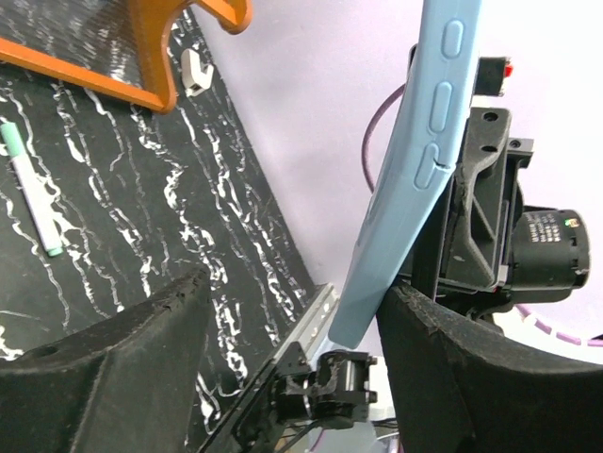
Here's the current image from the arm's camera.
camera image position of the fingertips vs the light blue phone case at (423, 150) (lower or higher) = lower
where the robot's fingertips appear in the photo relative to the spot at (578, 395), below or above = above
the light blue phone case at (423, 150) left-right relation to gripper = right
